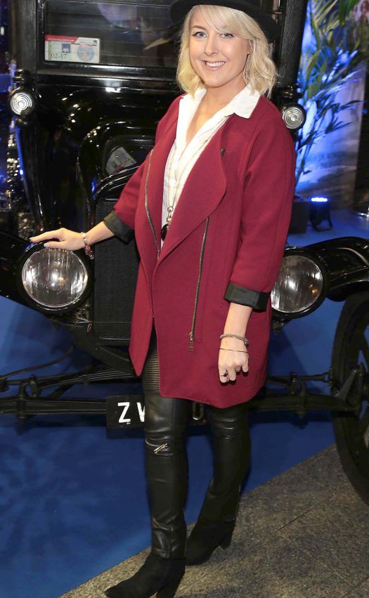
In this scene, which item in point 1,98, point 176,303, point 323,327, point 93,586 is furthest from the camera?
point 1,98

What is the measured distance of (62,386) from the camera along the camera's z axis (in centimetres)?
269

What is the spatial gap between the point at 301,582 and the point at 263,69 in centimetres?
150

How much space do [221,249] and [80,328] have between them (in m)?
0.88

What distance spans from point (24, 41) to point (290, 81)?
1.14 meters

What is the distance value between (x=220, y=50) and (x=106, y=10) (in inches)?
57.4

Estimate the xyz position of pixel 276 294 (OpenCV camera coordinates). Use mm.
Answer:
(301, -16, 2371)

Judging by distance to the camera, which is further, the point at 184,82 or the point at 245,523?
the point at 245,523

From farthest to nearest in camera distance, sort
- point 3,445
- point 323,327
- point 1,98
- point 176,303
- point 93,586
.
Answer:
1. point 1,98
2. point 323,327
3. point 3,445
4. point 93,586
5. point 176,303

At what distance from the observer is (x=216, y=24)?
5.64 ft

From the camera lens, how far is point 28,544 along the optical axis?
2.36m

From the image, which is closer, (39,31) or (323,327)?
(39,31)

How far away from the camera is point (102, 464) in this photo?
9.29 ft

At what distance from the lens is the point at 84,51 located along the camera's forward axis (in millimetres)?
3006

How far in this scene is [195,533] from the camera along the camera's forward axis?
224cm

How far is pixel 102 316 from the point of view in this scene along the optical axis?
2530mm

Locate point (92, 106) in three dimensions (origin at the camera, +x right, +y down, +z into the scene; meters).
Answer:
(-0.37, -0.78, 2.91)

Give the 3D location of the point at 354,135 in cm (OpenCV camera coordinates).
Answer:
(183, -176, 777)

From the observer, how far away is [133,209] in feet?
6.81

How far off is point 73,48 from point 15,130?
1.70 feet

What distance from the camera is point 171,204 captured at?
72.0 inches

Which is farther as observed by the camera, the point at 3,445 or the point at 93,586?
the point at 3,445

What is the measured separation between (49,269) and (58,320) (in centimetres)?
20
